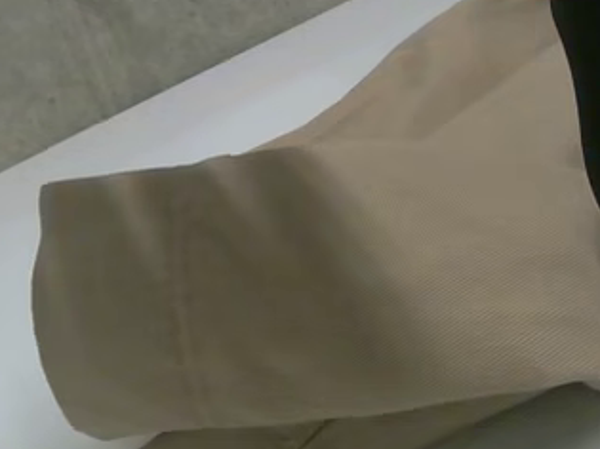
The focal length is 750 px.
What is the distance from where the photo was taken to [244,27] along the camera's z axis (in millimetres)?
727

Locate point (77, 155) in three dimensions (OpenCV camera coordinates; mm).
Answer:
(-187, -58, 610)

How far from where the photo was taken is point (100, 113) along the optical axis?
0.68 m

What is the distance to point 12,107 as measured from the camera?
25.02 inches

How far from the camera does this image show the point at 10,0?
0.61m

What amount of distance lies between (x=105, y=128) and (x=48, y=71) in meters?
0.07

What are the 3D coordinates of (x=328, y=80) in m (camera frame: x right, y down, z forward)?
(0.021, -0.109, 0.565)

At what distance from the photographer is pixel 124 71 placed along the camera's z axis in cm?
67.9

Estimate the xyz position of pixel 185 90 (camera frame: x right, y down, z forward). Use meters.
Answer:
(-0.105, -0.123, 0.673)

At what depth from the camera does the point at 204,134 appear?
1.790 ft

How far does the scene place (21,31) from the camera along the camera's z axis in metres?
0.62

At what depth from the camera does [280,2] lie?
741 mm

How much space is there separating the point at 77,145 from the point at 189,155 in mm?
163

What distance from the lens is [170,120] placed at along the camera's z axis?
611 millimetres
